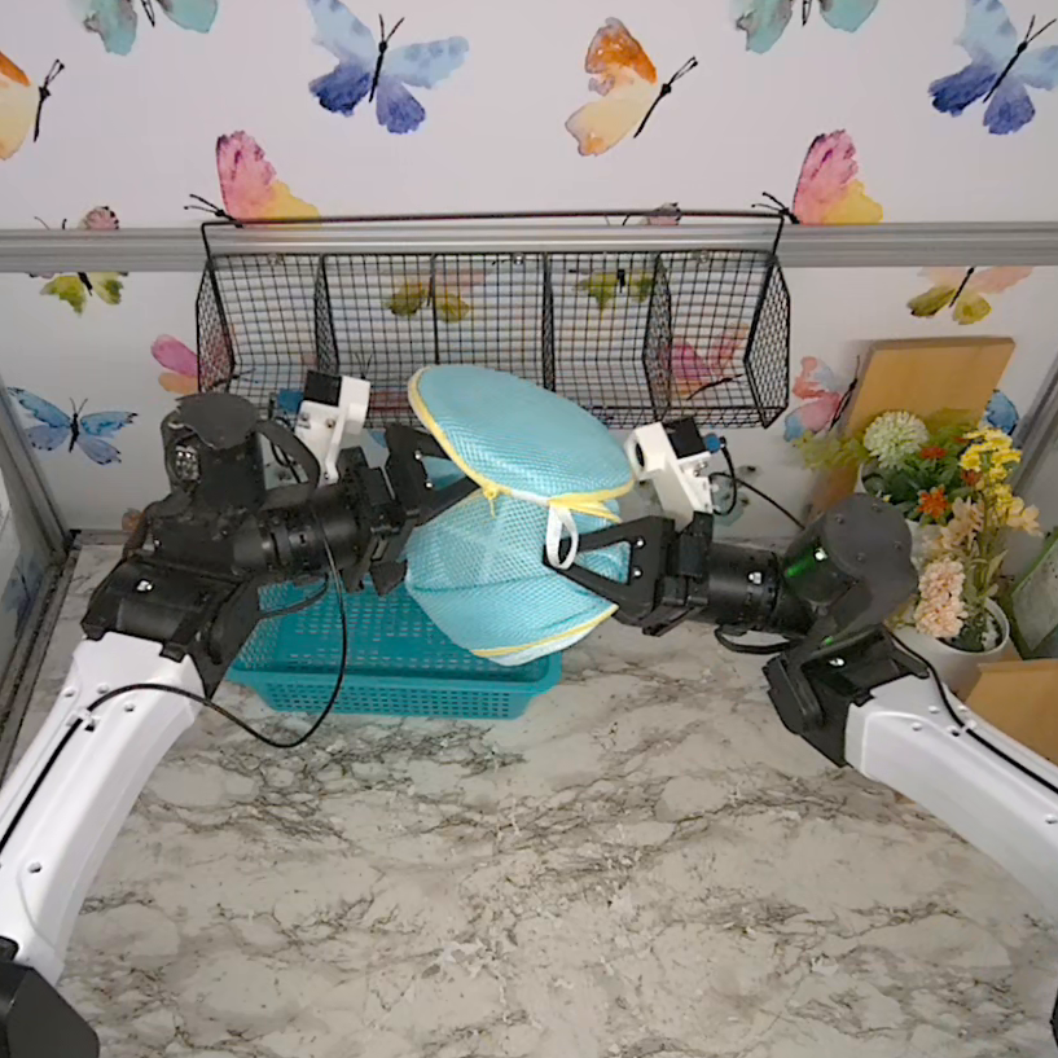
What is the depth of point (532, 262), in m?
0.95
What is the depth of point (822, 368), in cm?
108.4
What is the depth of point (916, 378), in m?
1.03
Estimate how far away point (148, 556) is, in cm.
59.4
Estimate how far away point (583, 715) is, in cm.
107.1
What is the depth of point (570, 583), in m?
0.66
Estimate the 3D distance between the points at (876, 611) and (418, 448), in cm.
29.8
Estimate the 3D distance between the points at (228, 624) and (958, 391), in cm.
85.6
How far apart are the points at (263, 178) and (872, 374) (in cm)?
64.4
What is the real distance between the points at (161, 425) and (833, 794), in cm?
76.4
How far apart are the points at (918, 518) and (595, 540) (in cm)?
49.5
